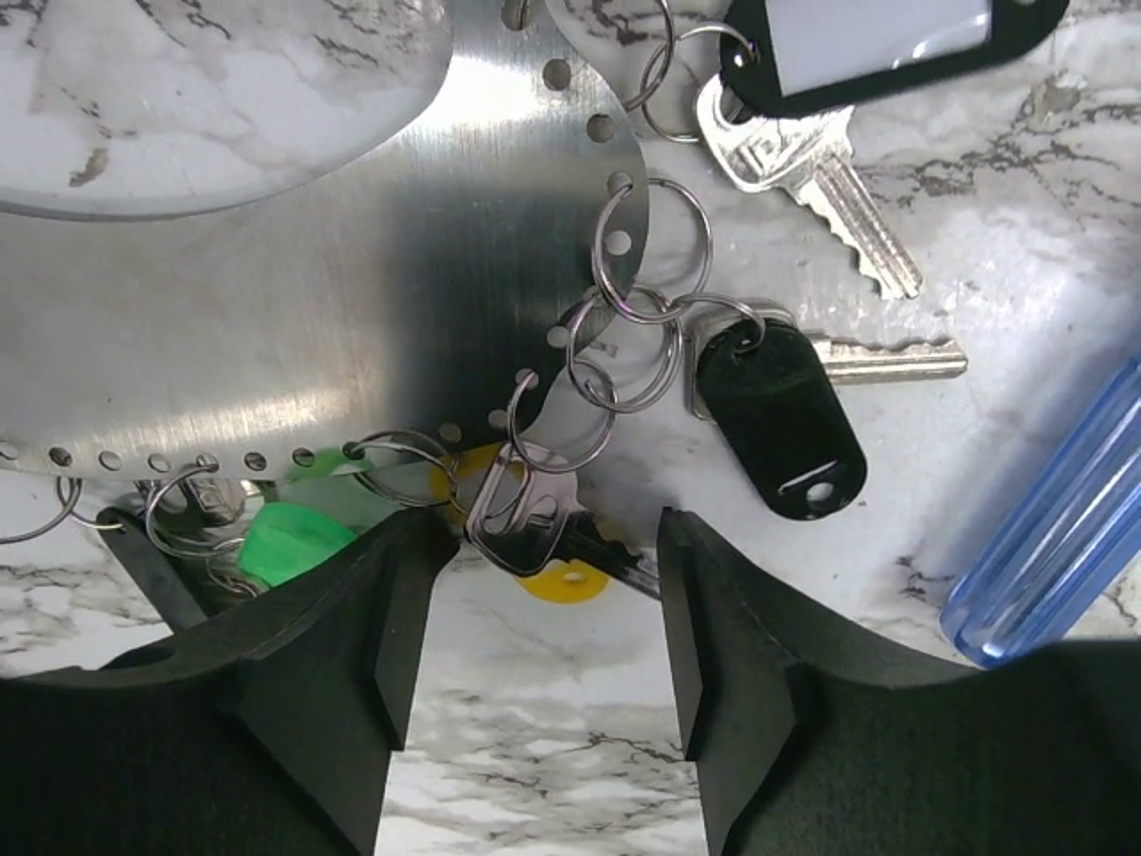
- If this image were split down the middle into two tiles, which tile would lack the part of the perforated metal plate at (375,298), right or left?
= right
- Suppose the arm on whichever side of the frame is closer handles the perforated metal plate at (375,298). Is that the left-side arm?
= yes
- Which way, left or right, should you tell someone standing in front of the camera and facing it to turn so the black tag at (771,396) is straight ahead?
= left
